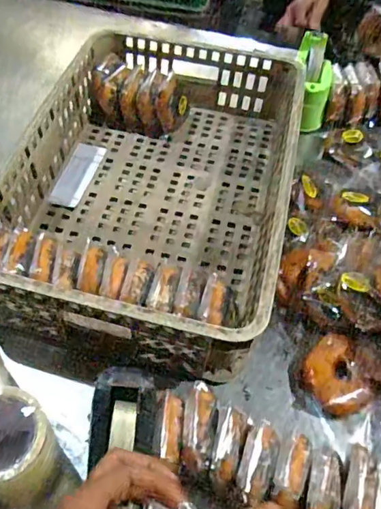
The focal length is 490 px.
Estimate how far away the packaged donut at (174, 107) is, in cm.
97.1
